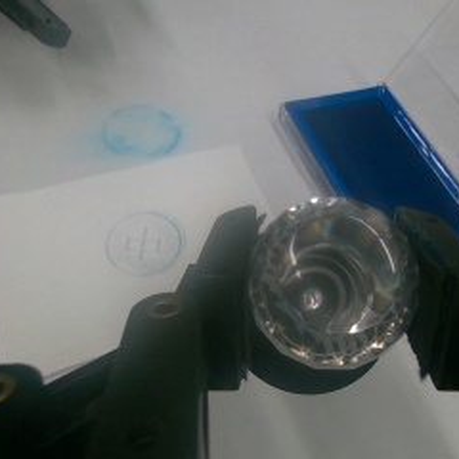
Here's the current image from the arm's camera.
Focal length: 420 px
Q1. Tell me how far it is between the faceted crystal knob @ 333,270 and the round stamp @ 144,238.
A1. 168 mm

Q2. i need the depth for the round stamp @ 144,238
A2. 229 mm

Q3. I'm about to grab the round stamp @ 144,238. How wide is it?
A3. 39 mm

